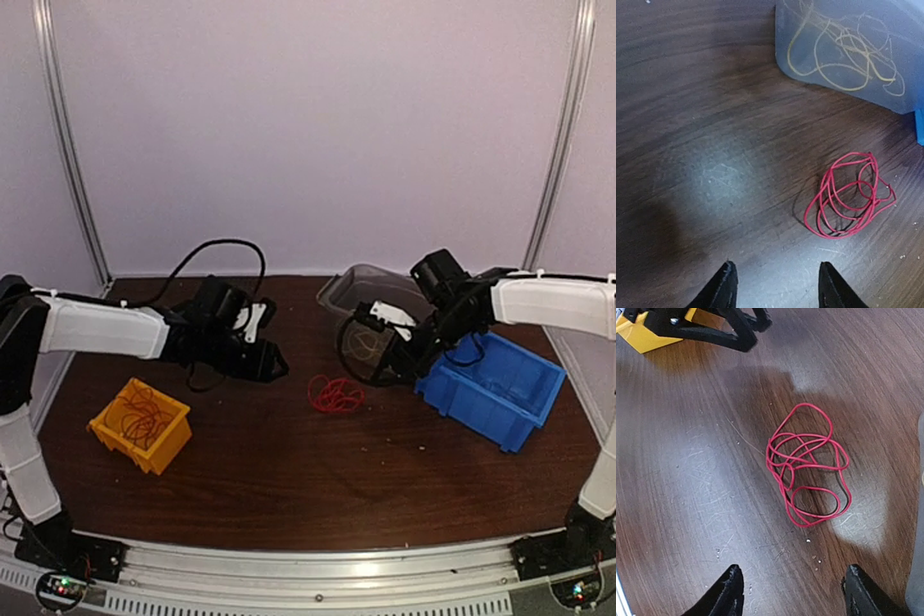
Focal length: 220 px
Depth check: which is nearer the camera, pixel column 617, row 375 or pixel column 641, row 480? Pixel column 641, row 480
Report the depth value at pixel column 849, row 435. 194 mm
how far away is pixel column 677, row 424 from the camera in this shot 249 mm
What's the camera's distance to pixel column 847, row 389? 203 mm
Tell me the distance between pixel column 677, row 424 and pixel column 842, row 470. 196 mm
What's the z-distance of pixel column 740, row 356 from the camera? 248 mm
